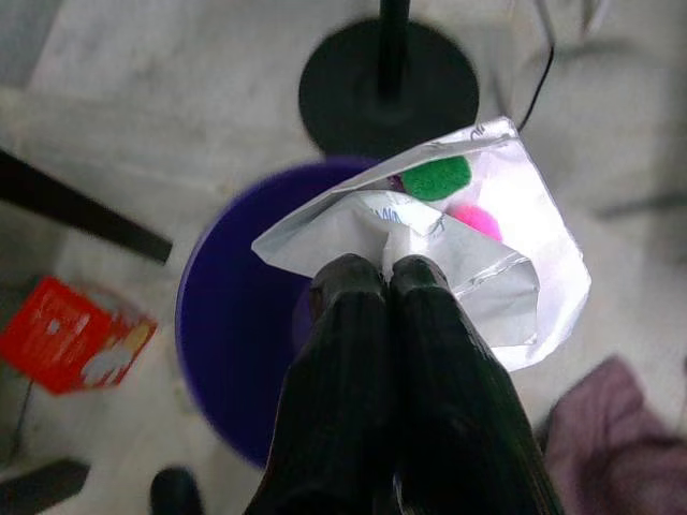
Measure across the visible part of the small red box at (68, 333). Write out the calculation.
Real size: about 15.3 cm
Endpoints: (24, 303), (125, 371)
Apparent size = sqrt((125 - 24)^2 + (371 - 303)^2) = 122 px
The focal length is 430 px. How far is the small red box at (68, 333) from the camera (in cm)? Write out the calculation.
Depth = focal length * real size / apparent size = 430 * 15.3 / 122 = 53.9 cm
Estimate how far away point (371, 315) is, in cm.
6.7
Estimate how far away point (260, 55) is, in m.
0.709
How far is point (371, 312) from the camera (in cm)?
6.8
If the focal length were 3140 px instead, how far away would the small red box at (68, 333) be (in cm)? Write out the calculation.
Depth = focal length * real size / apparent size = 3140 * 15.3 / 122 = 393.8 cm
